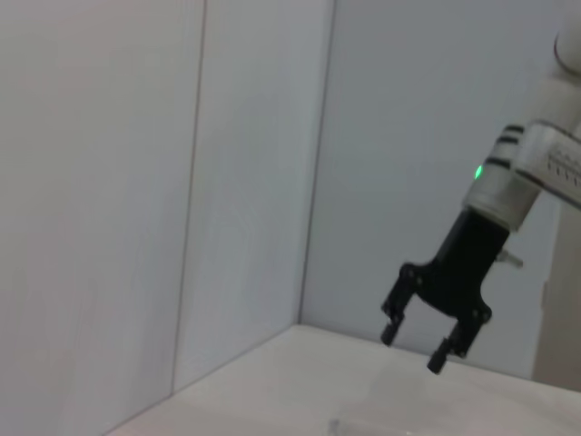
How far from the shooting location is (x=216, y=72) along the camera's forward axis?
0.617 meters

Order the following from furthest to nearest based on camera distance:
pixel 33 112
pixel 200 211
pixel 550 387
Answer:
1. pixel 550 387
2. pixel 200 211
3. pixel 33 112

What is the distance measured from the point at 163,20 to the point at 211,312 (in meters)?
0.347

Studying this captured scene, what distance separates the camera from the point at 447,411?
0.706 metres

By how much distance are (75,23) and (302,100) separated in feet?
1.501

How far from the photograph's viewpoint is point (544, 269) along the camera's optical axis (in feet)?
2.715

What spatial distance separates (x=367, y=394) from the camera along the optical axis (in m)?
0.726

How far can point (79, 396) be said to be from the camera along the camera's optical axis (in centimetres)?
49.8

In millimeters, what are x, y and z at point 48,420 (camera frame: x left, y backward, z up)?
(198, -469, -168)

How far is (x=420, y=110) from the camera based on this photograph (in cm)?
85.7

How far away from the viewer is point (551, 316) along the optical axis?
47.17 inches

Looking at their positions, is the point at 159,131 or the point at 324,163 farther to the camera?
the point at 324,163

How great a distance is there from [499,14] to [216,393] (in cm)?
65.6

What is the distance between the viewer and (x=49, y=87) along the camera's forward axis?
0.414 meters

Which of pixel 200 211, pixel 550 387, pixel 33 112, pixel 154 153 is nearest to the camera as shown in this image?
pixel 33 112

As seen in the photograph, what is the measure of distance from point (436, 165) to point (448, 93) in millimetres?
110

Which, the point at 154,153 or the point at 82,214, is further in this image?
the point at 154,153

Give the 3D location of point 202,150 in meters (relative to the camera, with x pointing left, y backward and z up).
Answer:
(0.090, -0.615, 0.078)

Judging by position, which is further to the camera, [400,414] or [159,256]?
[400,414]

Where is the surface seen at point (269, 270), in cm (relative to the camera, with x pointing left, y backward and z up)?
(2.3, -82.7, -7.4)

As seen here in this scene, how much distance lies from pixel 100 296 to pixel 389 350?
547mm

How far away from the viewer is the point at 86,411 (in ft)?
1.678

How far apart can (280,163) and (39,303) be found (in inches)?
17.24
